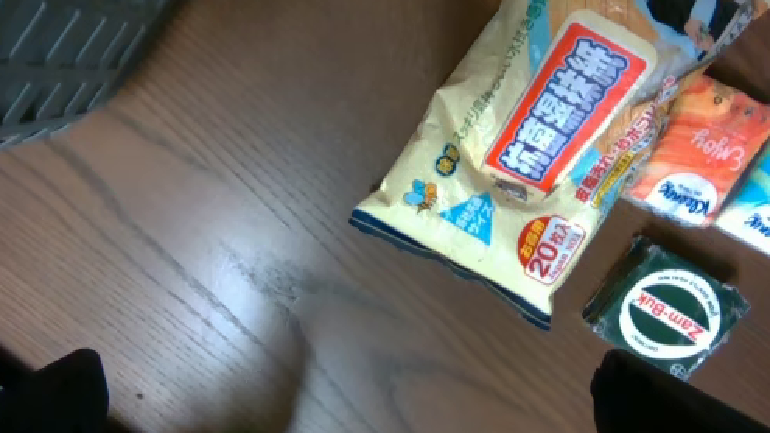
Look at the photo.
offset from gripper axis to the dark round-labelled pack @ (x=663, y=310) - Right by 0.184 m, then down by 0.110 m.
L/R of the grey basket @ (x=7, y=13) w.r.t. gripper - Left.
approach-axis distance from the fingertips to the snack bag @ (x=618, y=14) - 0.183 m.
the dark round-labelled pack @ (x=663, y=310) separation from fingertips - 0.268 m.
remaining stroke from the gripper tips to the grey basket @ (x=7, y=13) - 0.108 m.
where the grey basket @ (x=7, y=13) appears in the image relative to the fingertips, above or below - Above.
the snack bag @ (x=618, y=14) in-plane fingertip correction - Right by 0.131 m, then up by 0.047 m.
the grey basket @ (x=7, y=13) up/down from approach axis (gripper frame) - Up by 0.055 m.
